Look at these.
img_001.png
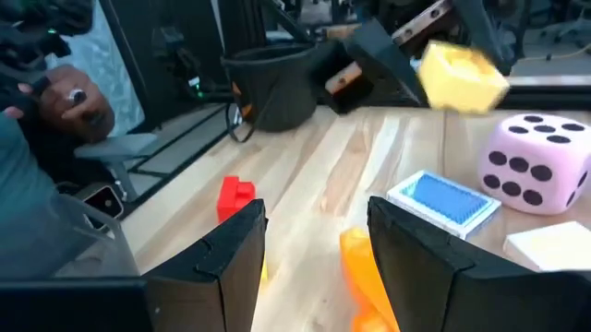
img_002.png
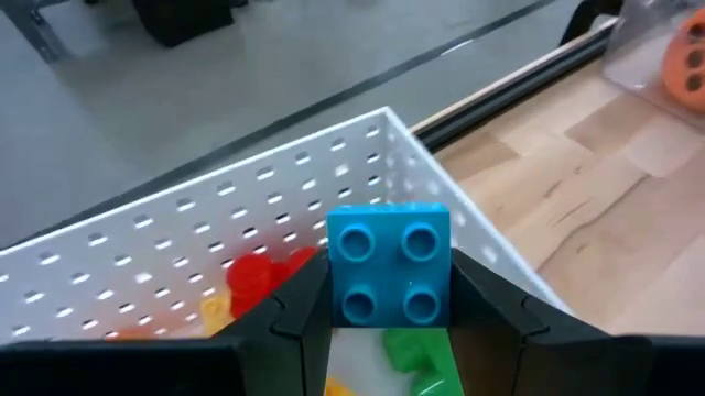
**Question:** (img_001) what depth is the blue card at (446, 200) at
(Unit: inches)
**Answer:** 12.3 inches

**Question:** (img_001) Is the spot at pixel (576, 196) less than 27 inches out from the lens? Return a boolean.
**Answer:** True

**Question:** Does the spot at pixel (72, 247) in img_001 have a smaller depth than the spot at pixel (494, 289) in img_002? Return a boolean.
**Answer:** False

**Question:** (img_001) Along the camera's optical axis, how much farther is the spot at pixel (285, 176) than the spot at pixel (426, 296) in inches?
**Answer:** 14.1 inches

